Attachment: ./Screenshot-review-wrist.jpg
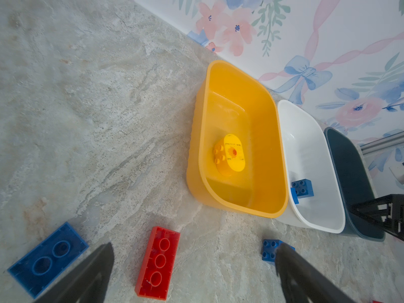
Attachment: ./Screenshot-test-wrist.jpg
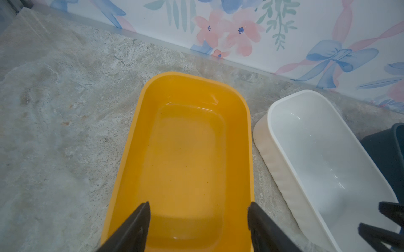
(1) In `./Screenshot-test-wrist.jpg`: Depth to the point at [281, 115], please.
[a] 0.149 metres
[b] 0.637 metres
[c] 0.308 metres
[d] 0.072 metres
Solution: c
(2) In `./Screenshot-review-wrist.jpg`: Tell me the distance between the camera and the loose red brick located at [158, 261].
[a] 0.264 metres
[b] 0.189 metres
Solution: b
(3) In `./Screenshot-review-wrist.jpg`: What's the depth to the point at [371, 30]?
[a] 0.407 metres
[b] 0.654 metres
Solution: a
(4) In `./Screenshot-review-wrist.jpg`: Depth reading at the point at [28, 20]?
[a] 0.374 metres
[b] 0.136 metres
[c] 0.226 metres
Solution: c
